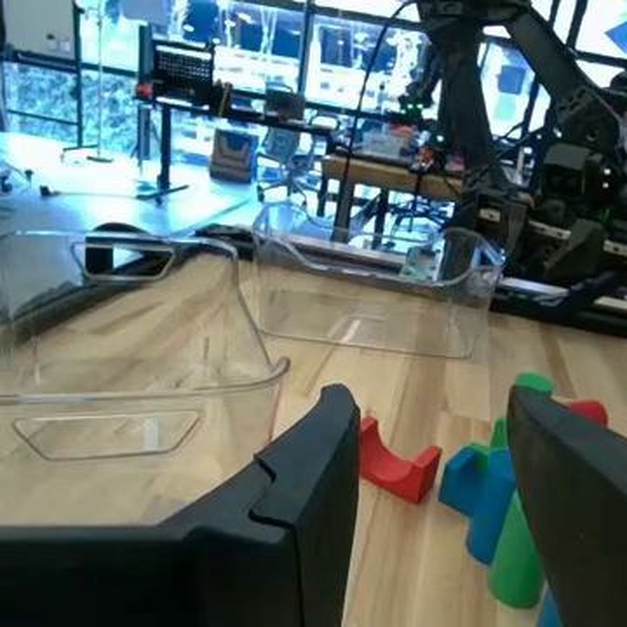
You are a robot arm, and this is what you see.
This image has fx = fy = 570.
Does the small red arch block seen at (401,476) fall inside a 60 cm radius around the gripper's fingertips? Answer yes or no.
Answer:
yes
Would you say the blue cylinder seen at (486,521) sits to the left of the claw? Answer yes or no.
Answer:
no
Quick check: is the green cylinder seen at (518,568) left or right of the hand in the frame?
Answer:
right
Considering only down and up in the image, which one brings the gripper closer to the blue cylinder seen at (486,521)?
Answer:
down
